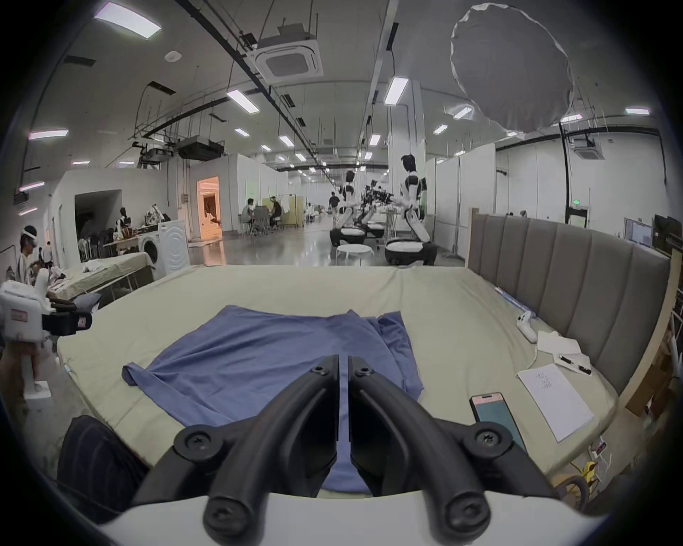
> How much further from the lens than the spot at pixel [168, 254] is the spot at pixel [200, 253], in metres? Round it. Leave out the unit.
2.0
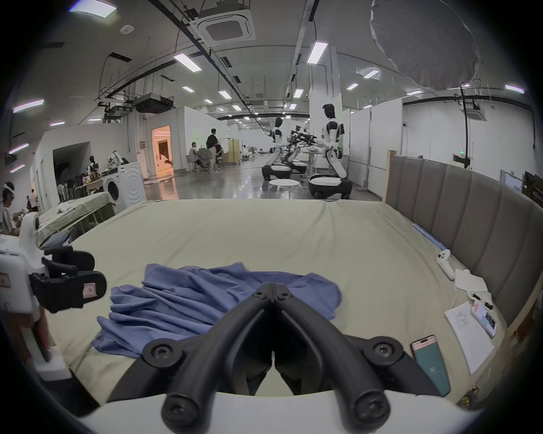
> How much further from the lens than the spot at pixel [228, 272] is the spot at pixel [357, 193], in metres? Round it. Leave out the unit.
2.5
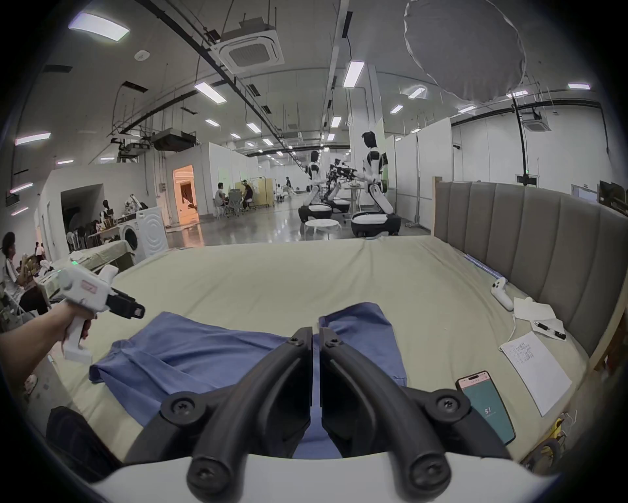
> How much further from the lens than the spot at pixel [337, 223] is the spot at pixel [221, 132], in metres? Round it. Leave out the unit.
5.1
